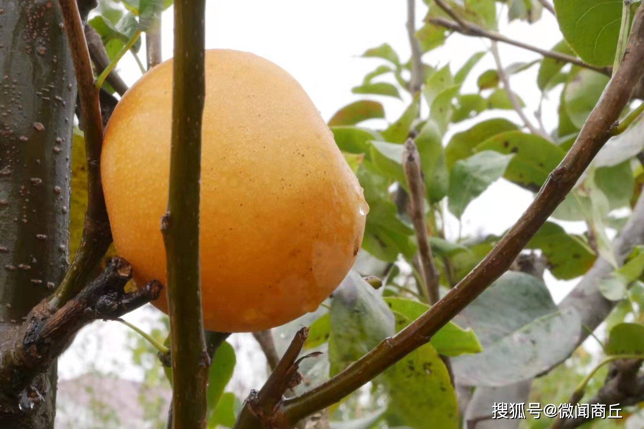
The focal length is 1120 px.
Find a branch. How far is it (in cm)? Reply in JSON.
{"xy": [49, 339], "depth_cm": 33.2}
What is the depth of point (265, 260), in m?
0.34
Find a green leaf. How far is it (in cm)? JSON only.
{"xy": [516, 333], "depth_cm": 54.1}
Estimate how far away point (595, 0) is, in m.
0.41
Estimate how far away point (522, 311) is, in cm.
55.1
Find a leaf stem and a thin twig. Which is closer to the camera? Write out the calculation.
Leaf stem: at (623, 34), depth ≈ 33.8 cm
Thin twig: at (420, 229), depth ≈ 48.7 cm
Comparison: 33.8 < 48.7
Closer to the camera: leaf stem
